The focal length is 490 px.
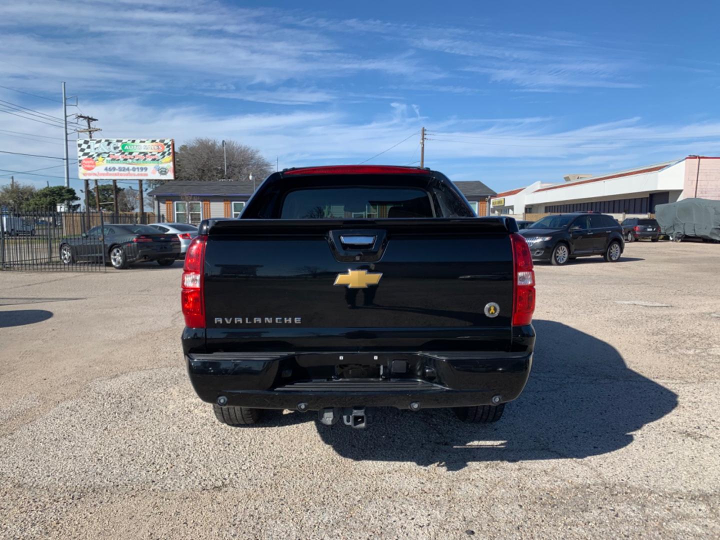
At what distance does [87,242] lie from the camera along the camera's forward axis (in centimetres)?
1583

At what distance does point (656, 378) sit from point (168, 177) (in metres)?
33.9

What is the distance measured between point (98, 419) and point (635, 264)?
1703cm

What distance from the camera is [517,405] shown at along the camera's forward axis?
13.9 ft

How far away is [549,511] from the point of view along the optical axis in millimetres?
2746

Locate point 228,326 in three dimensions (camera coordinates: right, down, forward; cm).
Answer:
(-75, 32, 282)

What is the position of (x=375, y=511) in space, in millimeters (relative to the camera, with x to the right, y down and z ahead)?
(85, 1354, 2762)

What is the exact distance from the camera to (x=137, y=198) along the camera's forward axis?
205ft

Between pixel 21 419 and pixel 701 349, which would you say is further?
pixel 701 349

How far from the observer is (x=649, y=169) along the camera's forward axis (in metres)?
42.0

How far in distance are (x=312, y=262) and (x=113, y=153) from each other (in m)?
35.5

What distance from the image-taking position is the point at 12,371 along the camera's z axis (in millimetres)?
5219

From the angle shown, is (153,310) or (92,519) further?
(153,310)

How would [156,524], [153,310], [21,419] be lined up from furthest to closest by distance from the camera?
[153,310], [21,419], [156,524]

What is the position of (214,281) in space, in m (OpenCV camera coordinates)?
(-0.82, 0.06, 2.79)

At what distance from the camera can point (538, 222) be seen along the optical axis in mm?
17703

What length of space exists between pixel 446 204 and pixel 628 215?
41999mm

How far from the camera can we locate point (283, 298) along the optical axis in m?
2.81

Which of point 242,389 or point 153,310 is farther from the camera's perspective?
point 153,310

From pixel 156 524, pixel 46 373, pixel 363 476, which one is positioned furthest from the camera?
pixel 46 373

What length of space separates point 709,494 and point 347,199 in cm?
320

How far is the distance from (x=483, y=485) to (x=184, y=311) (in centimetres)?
208

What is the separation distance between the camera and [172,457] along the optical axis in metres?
3.37
